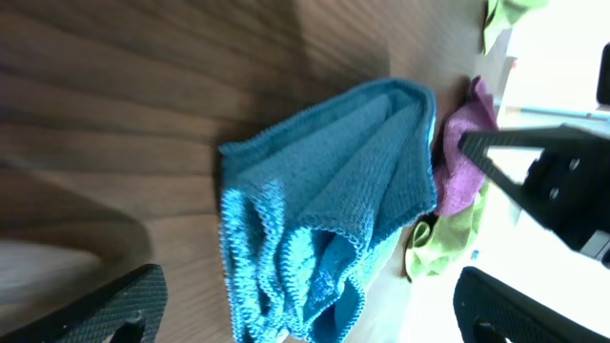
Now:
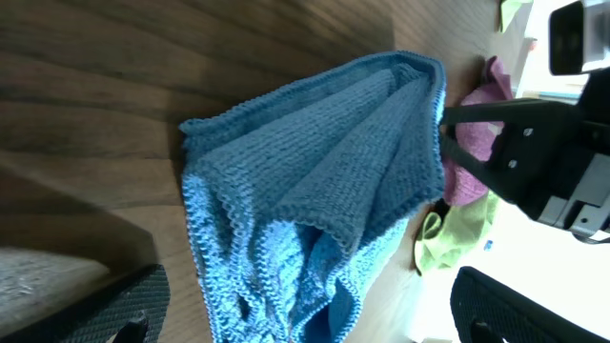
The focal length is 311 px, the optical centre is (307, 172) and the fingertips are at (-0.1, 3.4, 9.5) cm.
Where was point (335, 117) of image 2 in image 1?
[343, 140]
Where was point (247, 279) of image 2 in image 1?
[270, 278]
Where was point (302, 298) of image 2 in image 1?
[314, 296]
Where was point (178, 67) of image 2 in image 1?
[221, 100]
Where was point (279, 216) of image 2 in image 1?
[305, 224]
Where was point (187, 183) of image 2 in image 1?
[227, 197]
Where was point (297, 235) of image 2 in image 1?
[311, 241]
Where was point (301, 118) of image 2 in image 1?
[316, 141]
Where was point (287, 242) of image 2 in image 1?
[304, 246]
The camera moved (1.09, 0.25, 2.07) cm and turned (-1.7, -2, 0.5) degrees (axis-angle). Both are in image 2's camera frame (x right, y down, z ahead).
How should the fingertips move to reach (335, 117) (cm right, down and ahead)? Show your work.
Same point in image 1: (343, 140)
Lens distortion: small
With the camera's turn undone = (343, 140) rotated by (1.7, 2, -0.5) degrees = (354, 130)
Parallax in x = 354 - 335 = 19 px
Pixels from centre = 354 - 307 = 47 px
Depth = (focal length * move right - pixels from centre * move ahead) / parallax = (311 * 1.09 - 47 * 2.07) / 19 = (338.99 - 97.29) / 19 = 241.7 / 19 = 12.7 cm
Right of the camera = (x - centre x) * depth / focal length = (335 - 307) * 12.7 / 311 = 1.1 cm
Down from the camera = (y - centre y) * depth / focal length = (117 - 172) * 12.7 / 311 = -2.2 cm
From the fingertips = (right, down, depth) - fingertips = (1.1, -2.2, 12.7) - (-0.1, 3.4, 9.5) = (1.2, -5.6, 3.2) cm
Would closing now pinch that exact spot? no
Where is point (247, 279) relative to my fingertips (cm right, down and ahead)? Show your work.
Same point in image 1: (270, 278)
Lens distortion: small
With the camera's turn undone = (270, 278) rotated by (1.7, 2, -0.5) degrees = (282, 268)
Parallax in x = 282 - 247 = 35 px
Pixels from centre = 282 - 307 = -25 px
Depth = (focal length * move right - pixels from centre * move ahead) / parallax = (311 * 1.09 - (-25) * 2.07) / 35 = (338.99 - (-51.75)) / 35 = 390.74 / 35 = 11.2 cm
Right of the camera = (x - centre x) * depth / focal length = (247 - 307) * 11.2 / 311 = -2.2 cm
Down from the camera = (y - centre y) * depth / focal length = (279 - 172) * 11.2 / 311 = 3.9 cm
From the fingertips = (right, down, depth) - fingertips = (-2.2, 3.9, 11.2) - (-0.1, 3.4, 9.5) = (-2.1, 0.5, 1.7) cm
Would closing now pinch that exact spot? maybe
